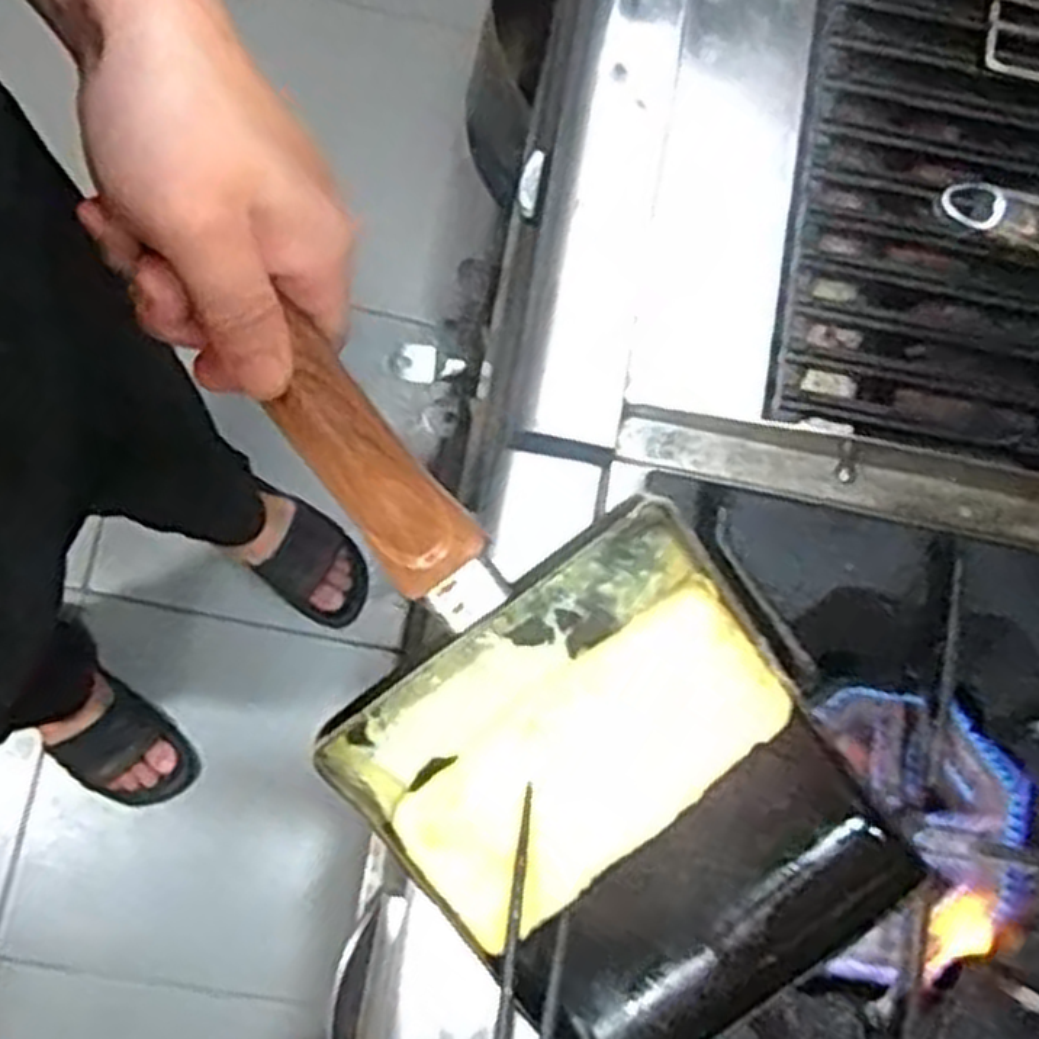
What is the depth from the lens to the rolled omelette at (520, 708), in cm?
42.9
